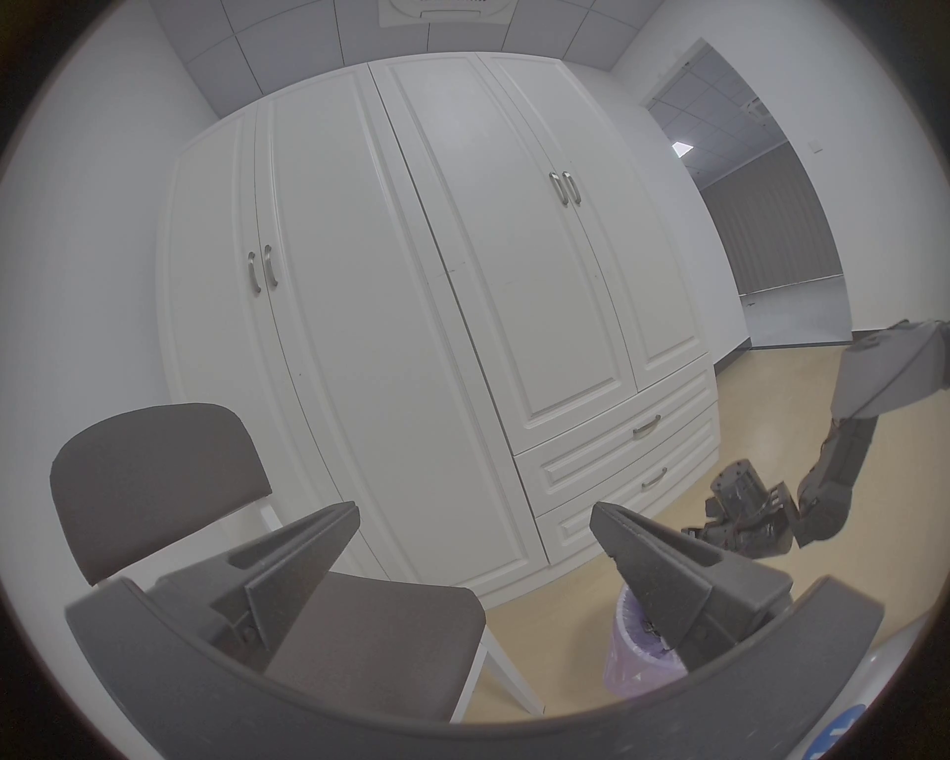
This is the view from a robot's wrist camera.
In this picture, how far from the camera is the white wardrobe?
53.7 cm

